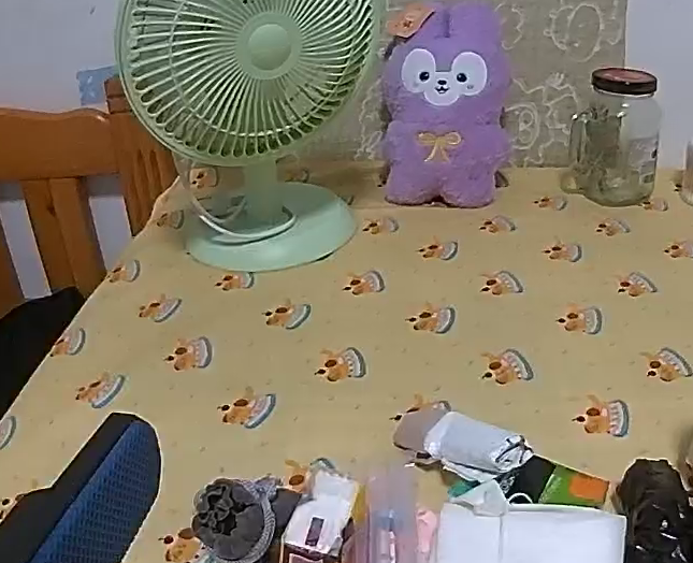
Operator: Distance of the green desk fan near (253, 82) from the lens? Answer in a sentence.
Robot: The green desk fan near (253, 82) sits 480 millimetres from the camera.
Operator: Distance of the green-orange pack near (569, 487) from the lens? Tell me briefly.
Robot: The green-orange pack near (569, 487) sits 324 millimetres from the camera.
Operator: Distance of the white roll near (473, 442) from the lens? Tell me briefly.
Robot: The white roll near (473, 442) sits 344 millimetres from the camera.
Operator: Distance of the yellow tablecloth near (424, 297) from the lens? Tell me briefly.
Robot: The yellow tablecloth near (424, 297) sits 548 millimetres from the camera.
Operator: Distance of pixel (193, 138) from the lens? Tell me briefly.
Robot: Pixel (193, 138) sits 507 millimetres from the camera.
Operator: Distance of pixel (86, 397) from the lens? Tell me briefly.
Robot: Pixel (86, 397) sits 456 millimetres from the camera.
Operator: How far from the camera would you say the black plastic bag near (663, 549) is? Answer in a sentence.
Robot: The depth at the black plastic bag near (663, 549) is 272 millimetres.
Operator: How far off is the purple plush rabbit near (446, 114) from whoever took this picture? Answer in a sentence.
Robot: Seen from the camera, the purple plush rabbit near (446, 114) lies at a depth of 661 millimetres.
